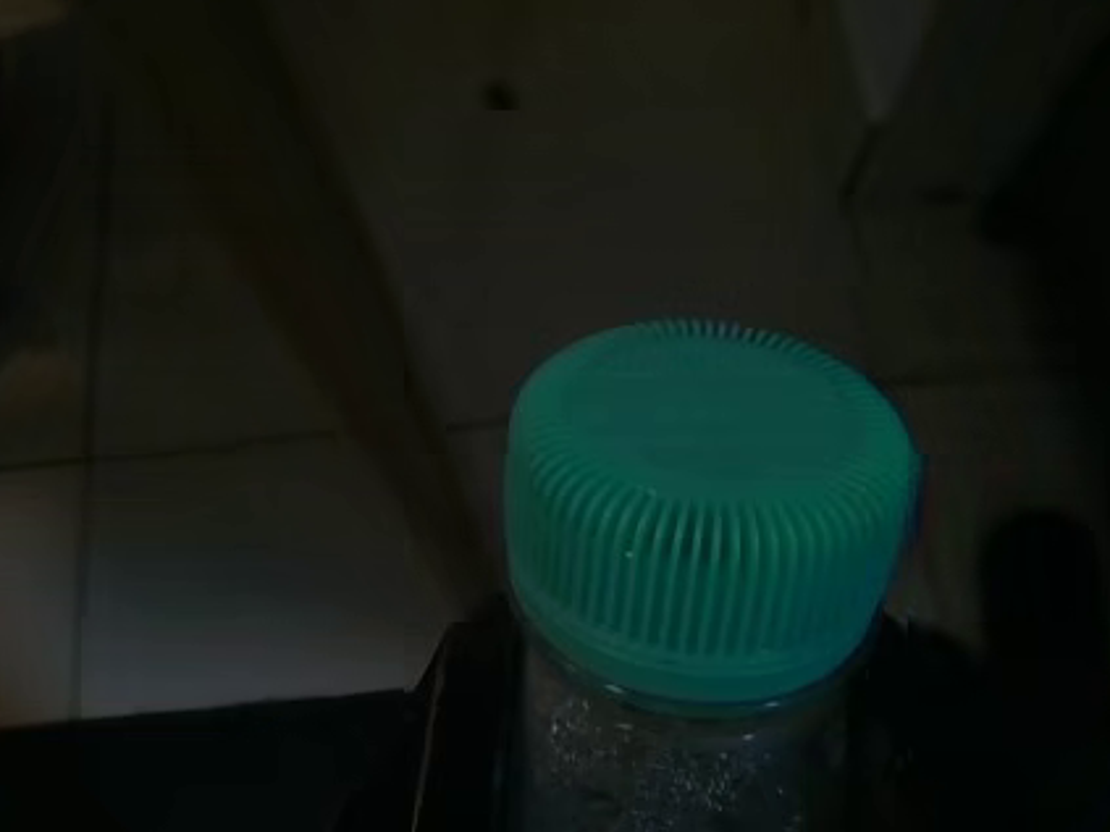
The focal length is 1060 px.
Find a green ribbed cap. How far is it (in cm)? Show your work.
Pixel: (709, 476)
Edge pixels: (507, 477), (902, 547)
Apparent size = √((902 − 507)² + (547 − 477)²) = 401 px
Real size ≈ 2.7 cm
Depth = focal length × real size ÷ apparent size = 1060 × 2.7 ÷ 401 = 7.1 cm
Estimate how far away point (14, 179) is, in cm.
80.7
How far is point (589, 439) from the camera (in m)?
0.07
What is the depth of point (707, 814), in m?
0.07
